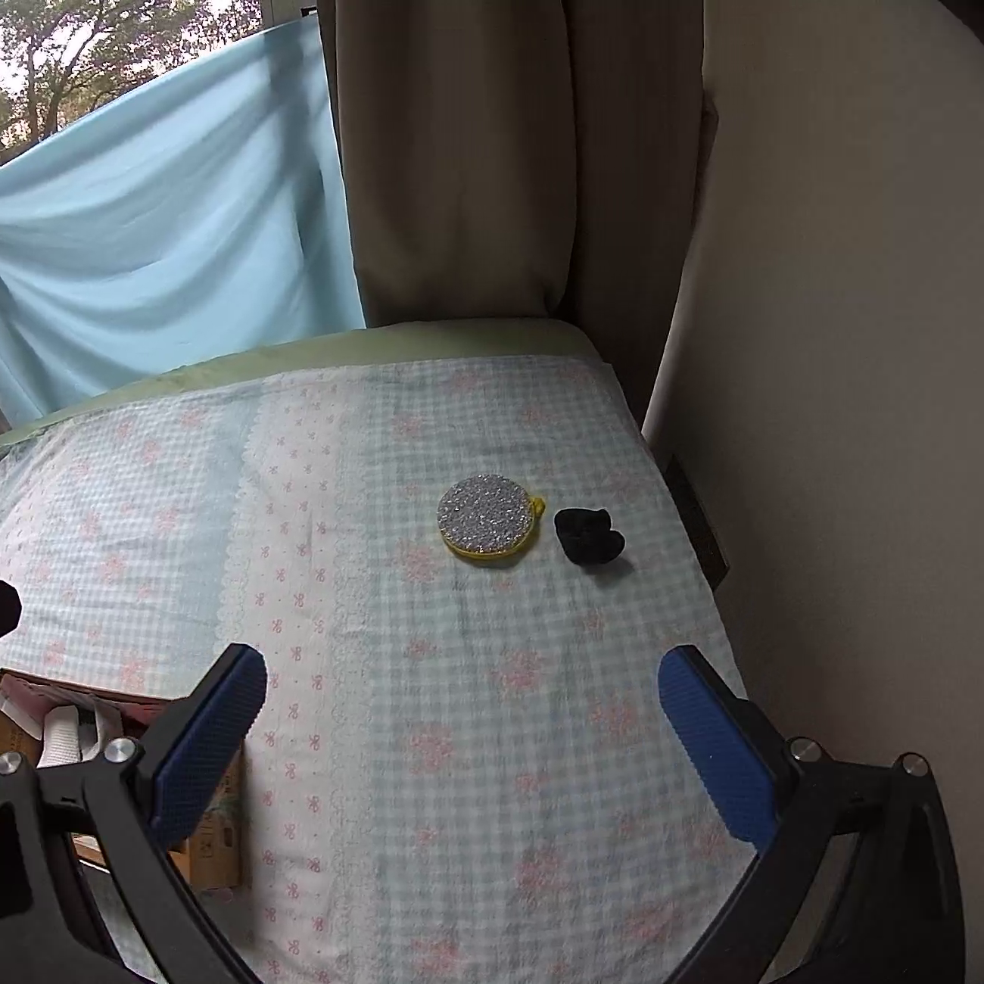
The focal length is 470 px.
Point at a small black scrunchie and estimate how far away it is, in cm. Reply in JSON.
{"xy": [586, 537], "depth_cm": 43.5}
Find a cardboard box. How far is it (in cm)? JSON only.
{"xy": [208, 859], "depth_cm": 24.9}
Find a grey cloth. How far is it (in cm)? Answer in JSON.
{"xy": [519, 148], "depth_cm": 49.3}
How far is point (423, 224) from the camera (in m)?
0.611
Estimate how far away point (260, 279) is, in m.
0.820
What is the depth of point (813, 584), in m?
0.429
